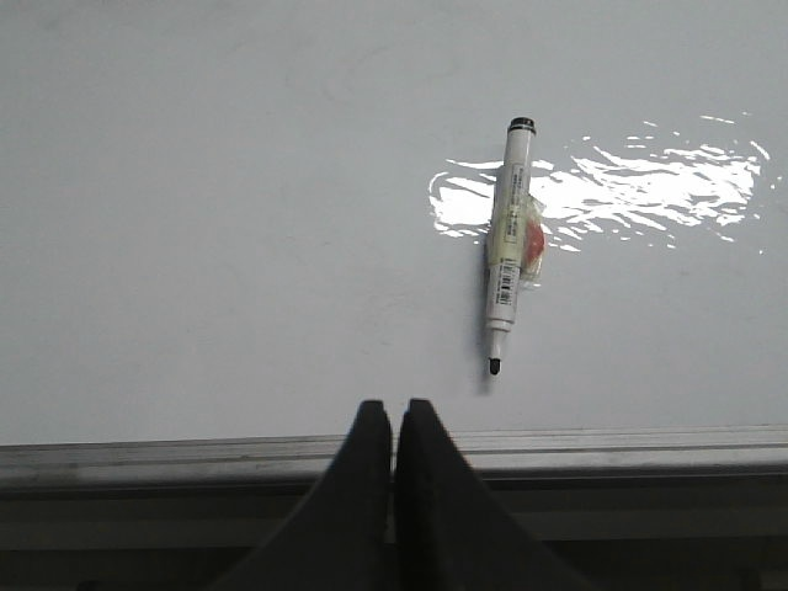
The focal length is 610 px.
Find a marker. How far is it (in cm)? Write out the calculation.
Position in the image: (507, 224)
Endpoints: (489, 367), (523, 117)
Apparent size = √((523 - 489)² + (367 - 117)²) = 252 px
True size ≈ 13.4 cm
Depth = focal length · true size / apparent size = 610 · 13.4 / 252 = 32.4 cm
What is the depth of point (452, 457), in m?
0.09
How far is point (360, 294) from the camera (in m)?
0.32
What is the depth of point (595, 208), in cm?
34.0
